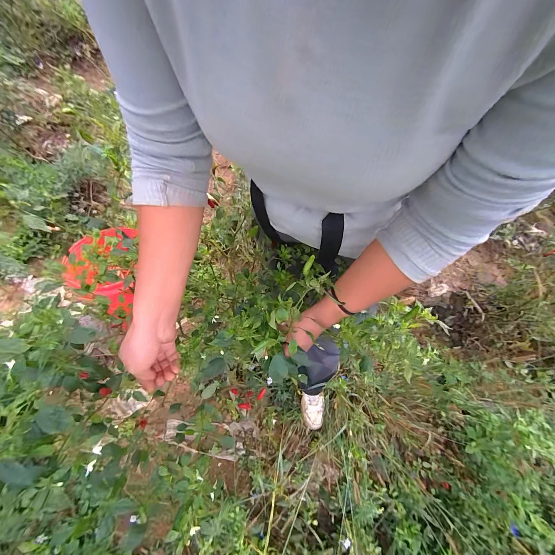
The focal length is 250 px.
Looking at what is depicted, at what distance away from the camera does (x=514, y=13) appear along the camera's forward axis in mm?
117

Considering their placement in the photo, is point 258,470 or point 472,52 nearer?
point 472,52

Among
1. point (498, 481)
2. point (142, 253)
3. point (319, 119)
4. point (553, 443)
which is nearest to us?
point (319, 119)

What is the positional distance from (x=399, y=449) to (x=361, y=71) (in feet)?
4.006

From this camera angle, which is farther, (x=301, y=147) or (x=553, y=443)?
(x=553, y=443)

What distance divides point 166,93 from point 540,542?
4.434ft

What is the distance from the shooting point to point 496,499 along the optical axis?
73.0 centimetres

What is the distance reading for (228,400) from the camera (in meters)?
1.004

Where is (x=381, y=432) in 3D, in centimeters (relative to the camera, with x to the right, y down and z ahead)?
(36.5, 54.8, 89.4)

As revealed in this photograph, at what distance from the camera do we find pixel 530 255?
1.346 meters

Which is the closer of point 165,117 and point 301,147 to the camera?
point 301,147

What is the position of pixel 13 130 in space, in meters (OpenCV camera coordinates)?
(-1.325, -0.735, 1.257)

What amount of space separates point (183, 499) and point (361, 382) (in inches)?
27.42

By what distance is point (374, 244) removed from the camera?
0.339m

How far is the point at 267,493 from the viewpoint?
84.5cm

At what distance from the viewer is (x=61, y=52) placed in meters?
1.757

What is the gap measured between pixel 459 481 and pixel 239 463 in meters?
0.750

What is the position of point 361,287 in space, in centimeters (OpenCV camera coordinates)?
(11.4, 1.3, 34.6)

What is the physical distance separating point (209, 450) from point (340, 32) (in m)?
1.164

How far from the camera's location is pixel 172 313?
344 millimetres

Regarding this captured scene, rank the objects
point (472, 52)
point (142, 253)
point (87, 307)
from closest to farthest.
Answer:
point (472, 52) < point (142, 253) < point (87, 307)

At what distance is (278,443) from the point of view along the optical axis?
95.3 cm

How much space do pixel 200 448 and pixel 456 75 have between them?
116.9cm
